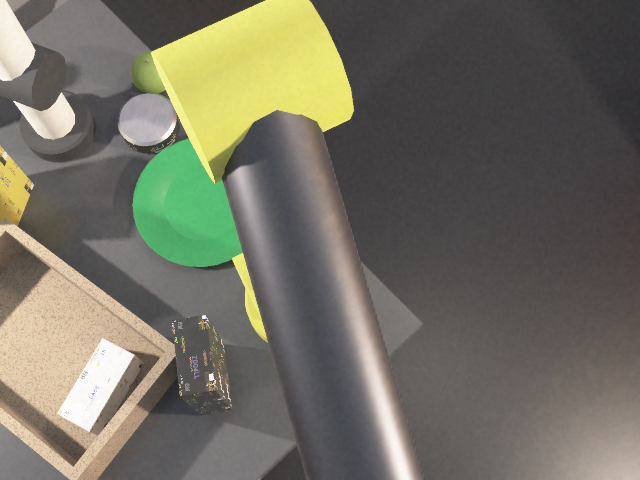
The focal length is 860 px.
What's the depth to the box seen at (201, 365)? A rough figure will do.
3 feet.
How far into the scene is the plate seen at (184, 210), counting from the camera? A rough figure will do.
4 feet.
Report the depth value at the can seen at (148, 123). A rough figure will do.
4 feet.
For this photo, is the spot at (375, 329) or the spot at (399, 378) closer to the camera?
The spot at (375, 329).
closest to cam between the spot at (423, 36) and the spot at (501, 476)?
The spot at (501, 476).
